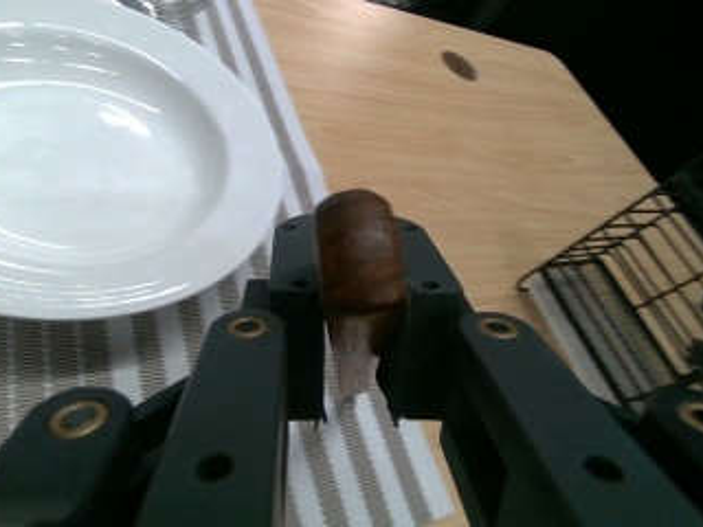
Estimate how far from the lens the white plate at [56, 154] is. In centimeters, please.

23.7

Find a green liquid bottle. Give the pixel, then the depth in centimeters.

green liquid bottle not visible

